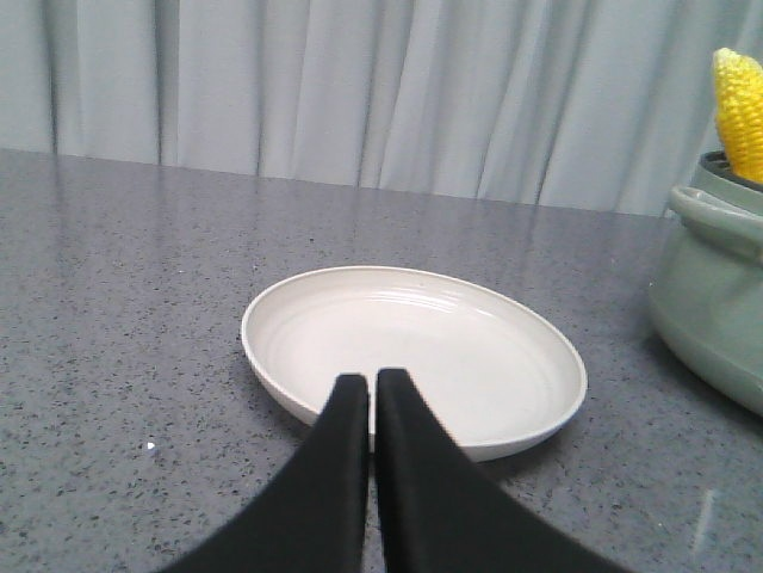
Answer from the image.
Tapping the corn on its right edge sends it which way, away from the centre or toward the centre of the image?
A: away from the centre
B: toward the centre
B
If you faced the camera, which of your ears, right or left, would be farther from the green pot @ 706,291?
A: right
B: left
A
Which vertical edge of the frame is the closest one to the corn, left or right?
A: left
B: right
B
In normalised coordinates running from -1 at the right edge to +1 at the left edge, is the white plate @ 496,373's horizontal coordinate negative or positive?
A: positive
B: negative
B
